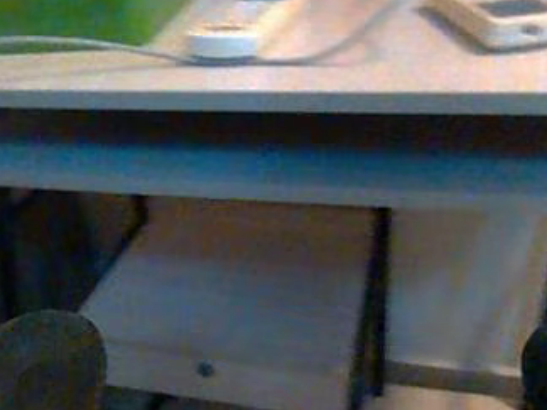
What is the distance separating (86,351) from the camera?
9.1 cm

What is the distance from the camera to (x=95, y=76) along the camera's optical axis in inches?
16.99

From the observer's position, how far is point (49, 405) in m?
0.08

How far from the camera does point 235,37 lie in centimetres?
42.3

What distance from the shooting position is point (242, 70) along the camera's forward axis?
16.68 inches

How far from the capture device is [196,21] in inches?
20.35

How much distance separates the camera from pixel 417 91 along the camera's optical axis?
1.227 ft

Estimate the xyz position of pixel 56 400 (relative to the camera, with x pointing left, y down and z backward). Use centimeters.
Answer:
(2.6, 2.4, -7.9)

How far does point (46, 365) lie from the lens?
3.10 inches

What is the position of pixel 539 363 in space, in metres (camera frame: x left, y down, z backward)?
(-0.039, 0.024, -0.099)

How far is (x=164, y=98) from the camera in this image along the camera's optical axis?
1.329 feet
